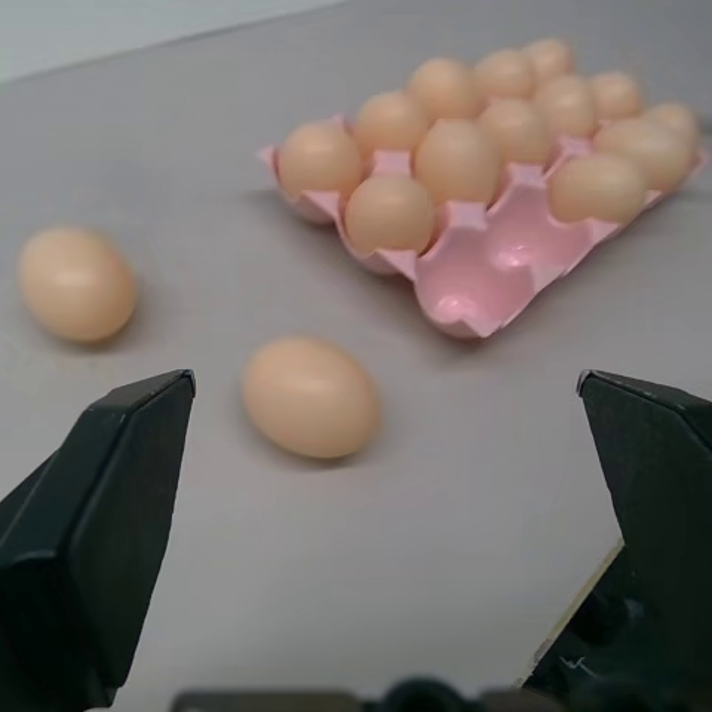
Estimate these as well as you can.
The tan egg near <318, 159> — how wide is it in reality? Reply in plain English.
The tan egg near <318, 159> is approximately 4 cm in width.
